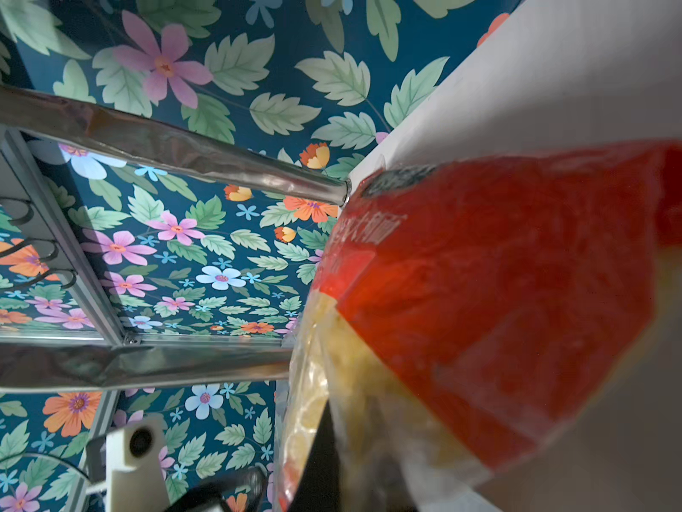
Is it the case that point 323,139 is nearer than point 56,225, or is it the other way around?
point 323,139

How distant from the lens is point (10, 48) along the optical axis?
236mm

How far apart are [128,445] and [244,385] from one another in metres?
0.63

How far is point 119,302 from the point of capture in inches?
23.61

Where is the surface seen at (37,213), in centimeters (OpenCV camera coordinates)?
(-34.2, -4.5, 33.0)

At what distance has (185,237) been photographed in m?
0.46

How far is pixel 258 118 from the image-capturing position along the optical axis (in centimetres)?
29.7

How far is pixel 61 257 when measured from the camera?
39.7 cm

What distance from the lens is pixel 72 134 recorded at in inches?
8.38

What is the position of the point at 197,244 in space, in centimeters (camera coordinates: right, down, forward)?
(-23.3, -1.8, 47.0)

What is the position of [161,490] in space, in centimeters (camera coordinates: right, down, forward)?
(-15.8, 19.2, 26.1)

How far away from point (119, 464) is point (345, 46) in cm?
37.2

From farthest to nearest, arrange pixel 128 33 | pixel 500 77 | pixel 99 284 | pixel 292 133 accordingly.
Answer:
pixel 99 284 → pixel 292 133 → pixel 128 33 → pixel 500 77

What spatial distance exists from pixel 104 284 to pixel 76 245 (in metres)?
0.14

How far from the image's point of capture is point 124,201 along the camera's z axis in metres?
0.38

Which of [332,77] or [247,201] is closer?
[332,77]

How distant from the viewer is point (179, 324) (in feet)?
2.39

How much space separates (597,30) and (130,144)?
286 millimetres

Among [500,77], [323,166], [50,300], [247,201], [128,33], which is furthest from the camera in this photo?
[50,300]

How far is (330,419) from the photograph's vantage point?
81 millimetres

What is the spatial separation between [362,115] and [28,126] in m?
0.27

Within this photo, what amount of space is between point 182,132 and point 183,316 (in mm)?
564
